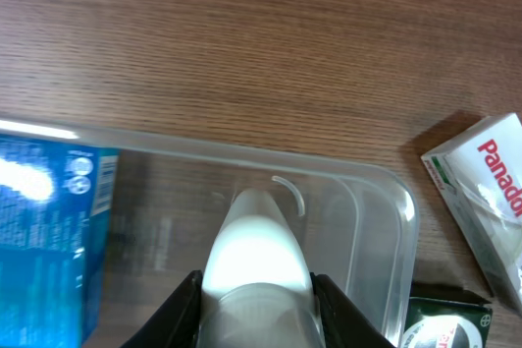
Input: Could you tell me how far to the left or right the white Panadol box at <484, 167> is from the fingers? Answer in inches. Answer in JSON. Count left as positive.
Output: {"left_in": -4.9}
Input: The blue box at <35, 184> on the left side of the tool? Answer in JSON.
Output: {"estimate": true}
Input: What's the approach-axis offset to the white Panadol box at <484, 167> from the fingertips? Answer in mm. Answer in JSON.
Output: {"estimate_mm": 95}
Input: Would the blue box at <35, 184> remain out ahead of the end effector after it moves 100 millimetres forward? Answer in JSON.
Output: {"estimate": false}
